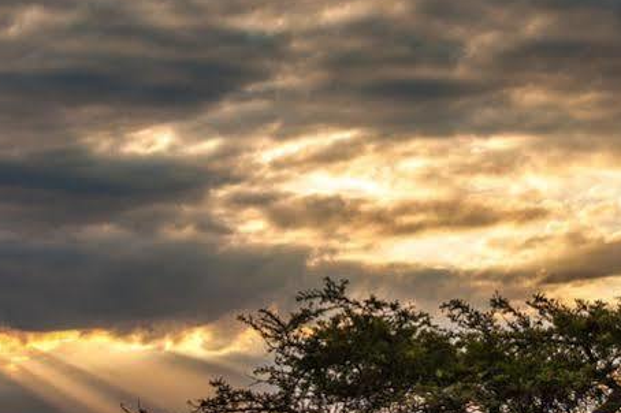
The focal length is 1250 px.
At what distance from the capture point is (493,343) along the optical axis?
21889mm

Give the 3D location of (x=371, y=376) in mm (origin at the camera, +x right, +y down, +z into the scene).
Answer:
(1033, 2892, 21045)

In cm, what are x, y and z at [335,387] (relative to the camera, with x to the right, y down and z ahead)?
(43, 306, 2094)

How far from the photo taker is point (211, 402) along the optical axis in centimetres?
2028

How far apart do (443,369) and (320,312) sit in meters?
2.51

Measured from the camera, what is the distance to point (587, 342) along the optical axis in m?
21.4

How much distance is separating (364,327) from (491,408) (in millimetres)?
2833

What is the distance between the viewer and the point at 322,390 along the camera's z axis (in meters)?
20.9

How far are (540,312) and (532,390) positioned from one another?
3305 millimetres

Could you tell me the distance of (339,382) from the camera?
21.0m

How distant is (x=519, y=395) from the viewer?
65.8ft

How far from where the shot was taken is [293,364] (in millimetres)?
21426

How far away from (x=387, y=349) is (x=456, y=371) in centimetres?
134

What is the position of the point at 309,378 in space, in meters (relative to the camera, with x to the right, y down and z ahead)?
(-0.01, 2.92, 21.13)

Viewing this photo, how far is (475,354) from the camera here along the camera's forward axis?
21.4 metres

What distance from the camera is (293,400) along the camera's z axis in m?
20.4

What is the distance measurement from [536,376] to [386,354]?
8.97 feet
